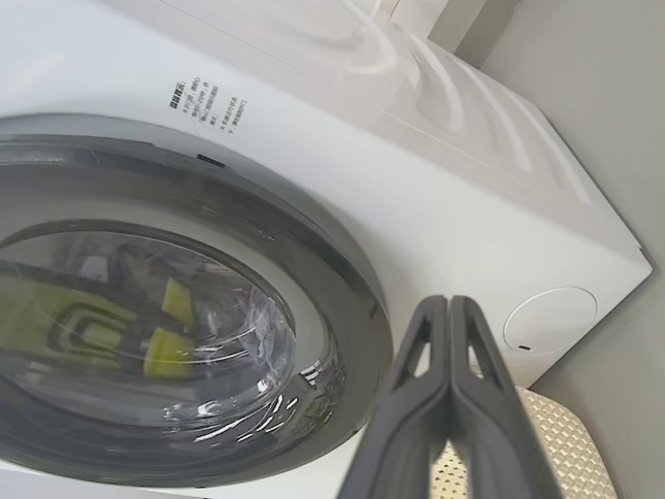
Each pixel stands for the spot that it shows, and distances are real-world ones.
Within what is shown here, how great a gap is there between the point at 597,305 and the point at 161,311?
442 mm

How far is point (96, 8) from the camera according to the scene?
0.33 metres

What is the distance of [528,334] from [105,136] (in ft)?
1.38

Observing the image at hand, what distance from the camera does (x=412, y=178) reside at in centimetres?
39.4

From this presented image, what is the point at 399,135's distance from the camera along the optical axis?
0.39m

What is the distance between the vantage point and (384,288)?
47.1cm

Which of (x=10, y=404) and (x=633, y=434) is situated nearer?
(x=633, y=434)

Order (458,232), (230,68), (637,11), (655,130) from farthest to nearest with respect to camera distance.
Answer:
(637,11) → (655,130) → (458,232) → (230,68)

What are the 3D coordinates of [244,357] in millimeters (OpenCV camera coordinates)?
(-95, 122, 602)

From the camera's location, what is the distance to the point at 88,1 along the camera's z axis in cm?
32.7

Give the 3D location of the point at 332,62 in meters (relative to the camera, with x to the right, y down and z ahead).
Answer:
(0.001, -0.160, 0.431)

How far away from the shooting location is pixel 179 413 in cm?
61.3

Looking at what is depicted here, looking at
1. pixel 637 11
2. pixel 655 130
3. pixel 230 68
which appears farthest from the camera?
pixel 637 11

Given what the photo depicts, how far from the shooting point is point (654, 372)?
1.493 feet

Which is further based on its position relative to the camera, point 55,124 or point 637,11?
point 637,11

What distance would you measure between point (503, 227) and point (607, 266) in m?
0.13

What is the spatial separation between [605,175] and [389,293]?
351 mm

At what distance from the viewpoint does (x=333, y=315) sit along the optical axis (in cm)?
43.2

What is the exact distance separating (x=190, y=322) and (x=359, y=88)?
29.9 centimetres

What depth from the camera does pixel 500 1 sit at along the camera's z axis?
949 mm

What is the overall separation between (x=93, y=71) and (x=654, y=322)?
1.752 ft

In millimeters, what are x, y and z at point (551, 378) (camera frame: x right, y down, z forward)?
(266, 161, 584)

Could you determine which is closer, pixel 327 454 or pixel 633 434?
pixel 633 434
